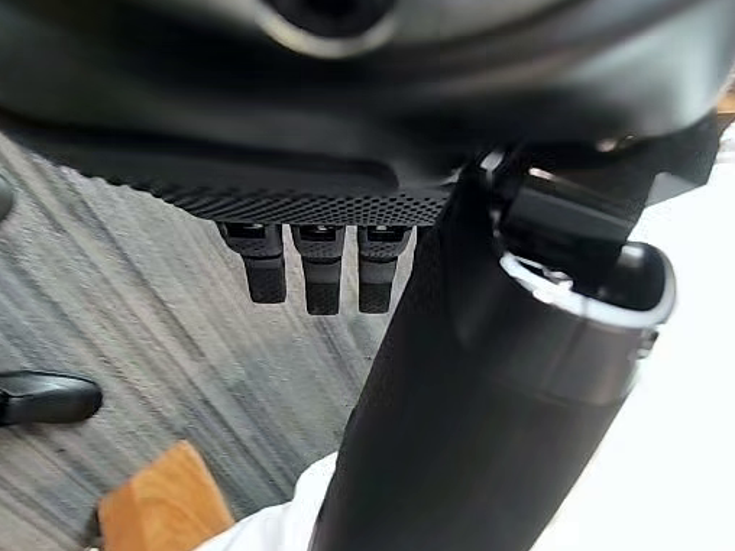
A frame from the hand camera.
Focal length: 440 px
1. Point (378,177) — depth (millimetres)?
70 mm
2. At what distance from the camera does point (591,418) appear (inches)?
2.6 in
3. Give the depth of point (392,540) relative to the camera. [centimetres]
7.9 cm
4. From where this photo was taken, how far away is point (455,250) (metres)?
0.070 m
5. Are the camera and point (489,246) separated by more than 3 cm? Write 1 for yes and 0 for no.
1
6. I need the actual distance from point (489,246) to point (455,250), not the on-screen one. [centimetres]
0.6 cm
